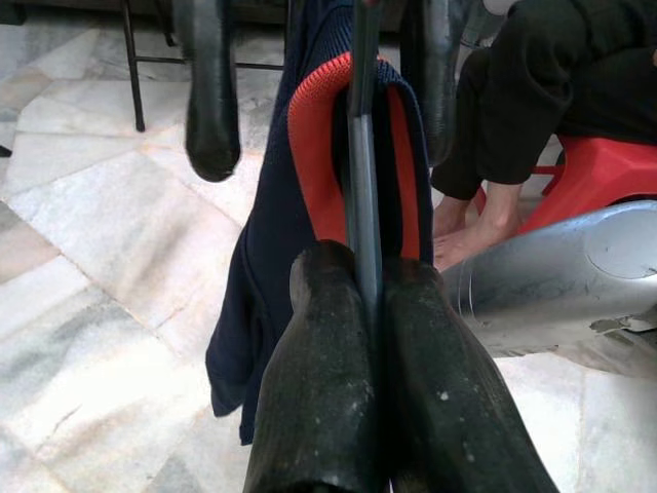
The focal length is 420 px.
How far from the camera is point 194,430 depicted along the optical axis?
0.779 m

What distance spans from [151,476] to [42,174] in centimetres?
78.8

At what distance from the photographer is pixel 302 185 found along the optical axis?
0.113m

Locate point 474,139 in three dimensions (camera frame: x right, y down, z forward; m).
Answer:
(0.266, -0.202, 0.777)

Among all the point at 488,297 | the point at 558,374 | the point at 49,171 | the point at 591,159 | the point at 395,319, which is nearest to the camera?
the point at 395,319

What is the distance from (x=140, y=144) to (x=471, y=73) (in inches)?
34.87

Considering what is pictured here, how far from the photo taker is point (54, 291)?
2.894 ft

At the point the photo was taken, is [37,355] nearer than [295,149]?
No

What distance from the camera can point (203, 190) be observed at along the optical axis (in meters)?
1.085

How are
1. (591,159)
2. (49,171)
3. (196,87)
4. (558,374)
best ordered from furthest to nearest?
(49,171), (558,374), (591,159), (196,87)

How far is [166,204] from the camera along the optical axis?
104.4 cm

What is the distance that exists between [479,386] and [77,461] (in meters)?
0.885

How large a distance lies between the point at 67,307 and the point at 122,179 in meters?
0.364

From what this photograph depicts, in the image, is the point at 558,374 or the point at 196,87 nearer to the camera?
the point at 196,87

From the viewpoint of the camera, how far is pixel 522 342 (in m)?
0.320

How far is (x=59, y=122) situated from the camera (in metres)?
1.145

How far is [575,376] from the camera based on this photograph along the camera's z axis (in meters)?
0.909

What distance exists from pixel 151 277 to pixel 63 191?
0.349 metres

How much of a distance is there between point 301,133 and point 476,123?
0.726m

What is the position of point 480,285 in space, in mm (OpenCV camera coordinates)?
(115, 30, 322)

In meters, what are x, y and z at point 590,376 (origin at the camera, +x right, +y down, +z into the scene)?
(0.570, 0.287, 0.913)

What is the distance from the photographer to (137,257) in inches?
37.46

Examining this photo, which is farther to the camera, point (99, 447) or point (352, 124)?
point (99, 447)
